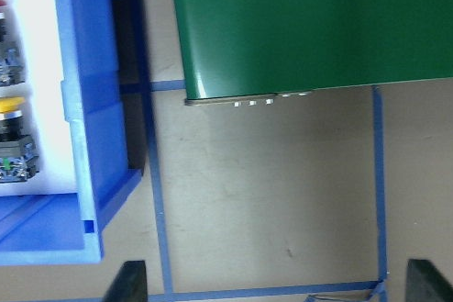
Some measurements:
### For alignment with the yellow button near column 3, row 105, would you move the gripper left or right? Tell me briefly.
Should be left.

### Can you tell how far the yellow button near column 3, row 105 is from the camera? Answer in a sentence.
Its depth is about 38.4 cm.

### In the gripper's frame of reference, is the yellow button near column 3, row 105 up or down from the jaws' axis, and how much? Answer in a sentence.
Moving 4.1 cm up aligns it.

